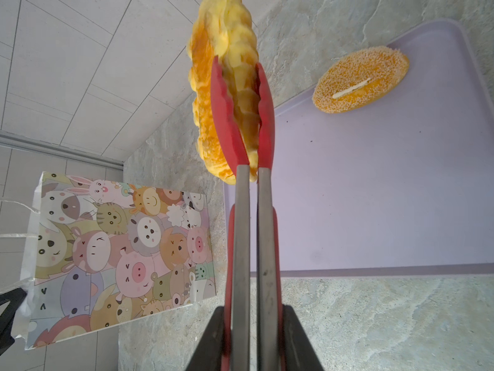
Question: If a pan meant to centre the seeded tan bun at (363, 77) went the right way but far too far, which edge of the view would the seeded tan bun drift toward, left or right?
Answer: left

Question: After mirroring the image left-to-right, is the seeded tan bun on the right or left side?
Answer: left

